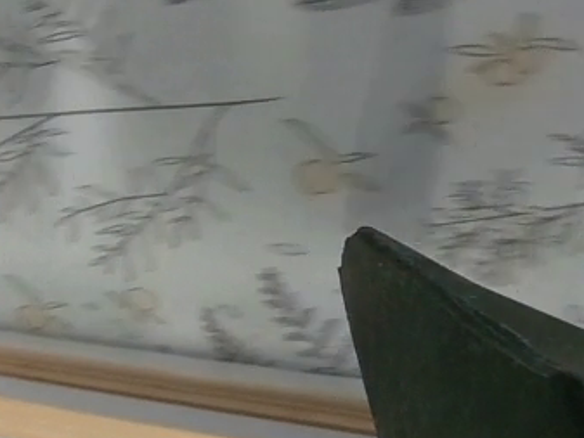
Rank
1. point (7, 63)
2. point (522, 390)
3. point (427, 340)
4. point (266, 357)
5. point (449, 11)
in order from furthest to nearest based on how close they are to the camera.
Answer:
point (266, 357) > point (7, 63) > point (449, 11) > point (427, 340) > point (522, 390)

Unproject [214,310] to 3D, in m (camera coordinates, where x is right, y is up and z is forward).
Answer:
(-0.019, -0.022, 0.180)

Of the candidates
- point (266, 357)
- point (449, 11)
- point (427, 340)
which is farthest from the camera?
point (266, 357)

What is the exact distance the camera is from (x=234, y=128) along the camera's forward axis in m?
0.16

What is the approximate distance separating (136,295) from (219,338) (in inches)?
0.89

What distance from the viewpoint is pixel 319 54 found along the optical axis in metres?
0.15

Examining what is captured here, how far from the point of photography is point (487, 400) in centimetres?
9.6

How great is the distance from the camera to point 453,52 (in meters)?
0.14

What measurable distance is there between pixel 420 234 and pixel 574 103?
1.50 inches

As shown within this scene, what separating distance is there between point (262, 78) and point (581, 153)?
0.06 metres

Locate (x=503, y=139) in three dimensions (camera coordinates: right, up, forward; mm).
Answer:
(38, 15, 149)

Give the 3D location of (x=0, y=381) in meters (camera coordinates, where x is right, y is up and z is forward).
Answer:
(-0.075, -0.042, 0.186)

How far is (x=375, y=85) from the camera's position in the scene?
0.15m

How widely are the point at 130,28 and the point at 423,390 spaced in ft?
0.29

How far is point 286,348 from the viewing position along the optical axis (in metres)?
0.18

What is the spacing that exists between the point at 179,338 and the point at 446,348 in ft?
0.31

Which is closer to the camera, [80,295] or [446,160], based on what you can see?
[446,160]

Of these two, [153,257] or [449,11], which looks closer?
[449,11]

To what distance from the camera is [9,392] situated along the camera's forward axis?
0.599ft

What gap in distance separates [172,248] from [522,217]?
0.07m

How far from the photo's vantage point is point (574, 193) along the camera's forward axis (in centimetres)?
15.2

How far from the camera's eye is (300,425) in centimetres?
17.6

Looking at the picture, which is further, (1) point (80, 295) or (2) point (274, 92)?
(1) point (80, 295)
